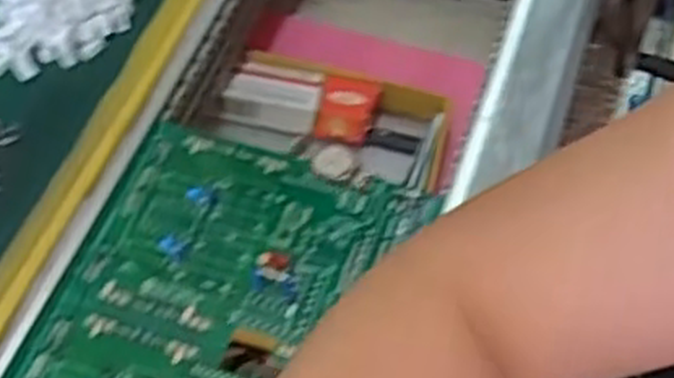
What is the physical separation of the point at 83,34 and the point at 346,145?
0.180m

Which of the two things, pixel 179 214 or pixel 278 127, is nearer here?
pixel 179 214

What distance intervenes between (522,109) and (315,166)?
0.512ft

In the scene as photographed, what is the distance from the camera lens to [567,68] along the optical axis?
53.6 cm

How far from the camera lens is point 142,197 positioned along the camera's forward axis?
20.06 inches

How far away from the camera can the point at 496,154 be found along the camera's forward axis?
0.498 meters

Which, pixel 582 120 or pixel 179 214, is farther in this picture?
pixel 582 120

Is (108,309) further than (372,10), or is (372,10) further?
(372,10)

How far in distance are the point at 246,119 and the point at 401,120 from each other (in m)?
0.108

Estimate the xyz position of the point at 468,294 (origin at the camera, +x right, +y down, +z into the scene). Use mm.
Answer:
(46, 37, 316)

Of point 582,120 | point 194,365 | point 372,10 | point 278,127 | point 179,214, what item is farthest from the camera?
point 582,120

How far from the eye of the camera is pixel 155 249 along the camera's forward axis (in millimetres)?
491

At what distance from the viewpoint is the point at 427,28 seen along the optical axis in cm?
68.7

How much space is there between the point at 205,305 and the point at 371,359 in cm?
17.3

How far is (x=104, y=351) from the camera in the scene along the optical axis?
1.510 feet

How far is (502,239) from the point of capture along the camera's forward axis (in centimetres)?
31.3

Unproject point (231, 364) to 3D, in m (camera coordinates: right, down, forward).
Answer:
(-0.061, 0.101, 0.524)

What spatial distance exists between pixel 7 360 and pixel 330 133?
253 mm

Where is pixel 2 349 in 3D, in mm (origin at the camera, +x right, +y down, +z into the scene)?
(-167, 81, 457)

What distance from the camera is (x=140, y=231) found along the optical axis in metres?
0.498

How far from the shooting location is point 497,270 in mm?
311

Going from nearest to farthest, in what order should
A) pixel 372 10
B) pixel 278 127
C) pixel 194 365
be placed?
pixel 194 365 < pixel 278 127 < pixel 372 10

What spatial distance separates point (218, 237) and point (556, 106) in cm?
20.7
